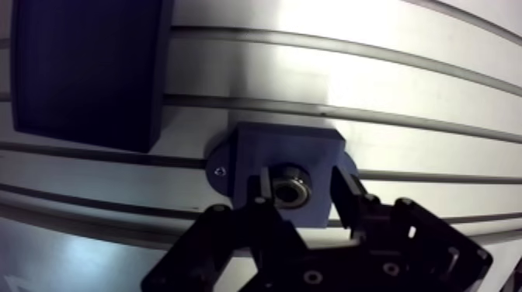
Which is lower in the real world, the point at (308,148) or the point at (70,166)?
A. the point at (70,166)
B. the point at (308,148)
A
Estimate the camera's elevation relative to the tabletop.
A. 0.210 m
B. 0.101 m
A
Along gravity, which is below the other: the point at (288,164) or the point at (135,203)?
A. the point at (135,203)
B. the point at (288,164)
A
